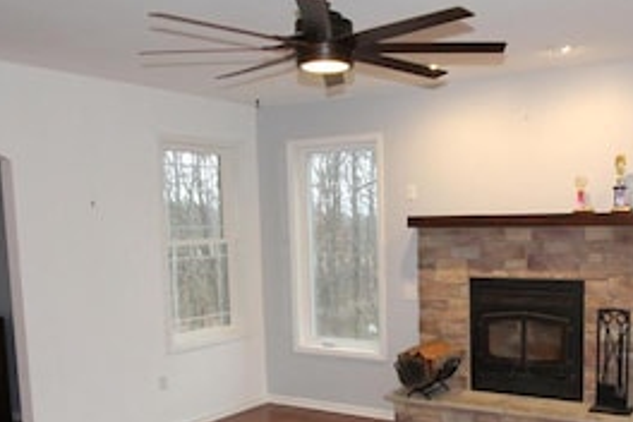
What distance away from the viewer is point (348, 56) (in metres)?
2.94

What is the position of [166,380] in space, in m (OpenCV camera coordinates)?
(-1.13, 1.31, 5.73)

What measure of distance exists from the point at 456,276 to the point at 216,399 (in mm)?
2284

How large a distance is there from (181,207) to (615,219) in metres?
3.36

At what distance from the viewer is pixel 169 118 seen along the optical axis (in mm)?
5898

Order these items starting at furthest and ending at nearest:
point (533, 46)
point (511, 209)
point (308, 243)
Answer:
point (308, 243) > point (511, 209) > point (533, 46)

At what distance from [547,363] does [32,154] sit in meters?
3.62

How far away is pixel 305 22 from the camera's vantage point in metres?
2.76

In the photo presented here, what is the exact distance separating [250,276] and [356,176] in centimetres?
128

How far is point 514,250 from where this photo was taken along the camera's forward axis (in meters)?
5.07

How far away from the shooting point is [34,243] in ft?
16.3

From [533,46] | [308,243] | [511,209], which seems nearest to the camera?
[533,46]

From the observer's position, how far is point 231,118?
6.39 metres

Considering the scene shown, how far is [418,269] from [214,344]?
1815 mm

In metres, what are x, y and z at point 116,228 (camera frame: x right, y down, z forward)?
(-1.38, 0.16, 5.49)

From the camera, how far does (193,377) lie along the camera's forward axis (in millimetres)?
5934

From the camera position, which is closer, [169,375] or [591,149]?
[591,149]

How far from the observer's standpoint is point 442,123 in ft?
18.2

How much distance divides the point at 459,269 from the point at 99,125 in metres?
2.68

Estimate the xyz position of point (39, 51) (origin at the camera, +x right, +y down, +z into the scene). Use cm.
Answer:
(-153, -86, 464)

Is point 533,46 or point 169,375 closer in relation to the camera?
point 533,46

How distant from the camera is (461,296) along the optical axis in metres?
5.31

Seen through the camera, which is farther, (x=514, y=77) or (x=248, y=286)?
(x=248, y=286)
